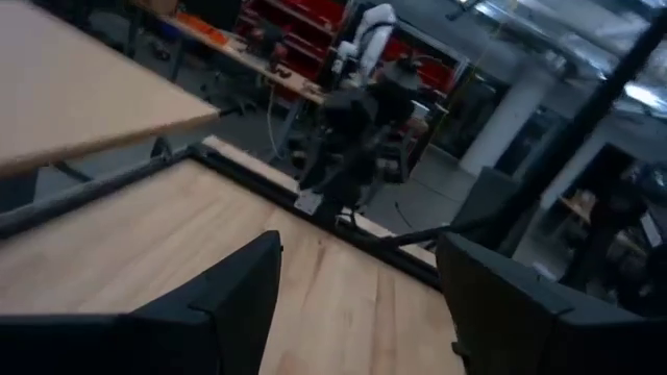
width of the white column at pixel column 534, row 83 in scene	445 millimeters
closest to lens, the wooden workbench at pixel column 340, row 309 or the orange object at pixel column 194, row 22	The wooden workbench
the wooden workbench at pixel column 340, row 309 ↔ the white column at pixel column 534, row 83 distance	5216 millimeters
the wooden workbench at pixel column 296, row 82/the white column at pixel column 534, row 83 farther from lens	The white column
